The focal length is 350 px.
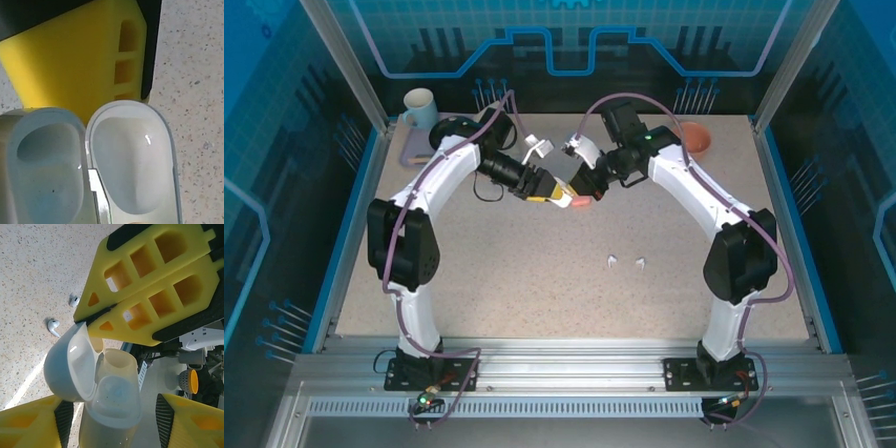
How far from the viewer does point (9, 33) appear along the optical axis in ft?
0.41

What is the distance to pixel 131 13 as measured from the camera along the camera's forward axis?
0.10 m

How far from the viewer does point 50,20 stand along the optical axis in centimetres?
11.3

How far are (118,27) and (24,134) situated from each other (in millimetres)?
41

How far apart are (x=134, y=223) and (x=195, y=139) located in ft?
0.76

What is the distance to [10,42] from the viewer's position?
0.409ft

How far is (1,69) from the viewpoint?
0.44 m

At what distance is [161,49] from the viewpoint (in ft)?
1.16

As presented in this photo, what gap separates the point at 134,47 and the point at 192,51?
243 mm

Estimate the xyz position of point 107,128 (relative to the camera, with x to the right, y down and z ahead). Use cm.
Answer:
(-0.1, 0.4, 8.9)

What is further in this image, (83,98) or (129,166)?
(83,98)

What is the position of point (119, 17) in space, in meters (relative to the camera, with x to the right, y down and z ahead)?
(0.003, -0.027, 0.102)

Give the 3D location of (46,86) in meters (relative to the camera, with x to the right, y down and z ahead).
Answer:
(-0.021, -0.008, 0.118)

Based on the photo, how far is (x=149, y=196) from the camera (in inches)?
3.35

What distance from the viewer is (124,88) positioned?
4.44 inches

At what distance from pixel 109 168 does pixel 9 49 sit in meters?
0.06

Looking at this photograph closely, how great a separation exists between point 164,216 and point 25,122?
0.04m

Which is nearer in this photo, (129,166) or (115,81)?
(129,166)

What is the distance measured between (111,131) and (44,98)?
0.131 feet

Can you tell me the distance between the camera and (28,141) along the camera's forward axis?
9.4 cm
